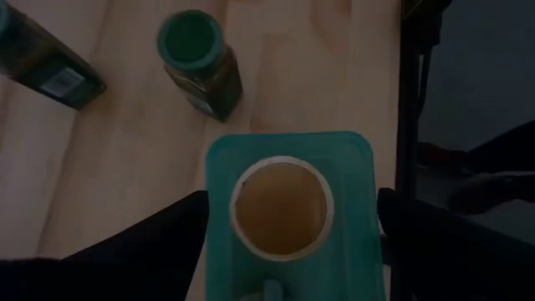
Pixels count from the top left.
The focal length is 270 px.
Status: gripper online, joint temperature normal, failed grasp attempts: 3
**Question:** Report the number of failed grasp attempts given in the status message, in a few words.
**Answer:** 3 failed grasp attempts

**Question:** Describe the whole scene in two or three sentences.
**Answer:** A dimly lit wooden surface is seen from above, with two small green-lidded jars toward the upper left. A teal, square-cornered object with a round, pale-rimmed brown shape on it sits near the bottom, between dark shapes that look like gripper fingers. The area past the right edge of the surface is dark and hard to make out.

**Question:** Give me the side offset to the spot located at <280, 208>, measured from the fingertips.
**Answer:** 0.004 meters to the left

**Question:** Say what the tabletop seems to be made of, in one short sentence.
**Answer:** The tabletop seems to be made of light wood.

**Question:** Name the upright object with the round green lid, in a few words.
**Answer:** A small jar, like a spice jar

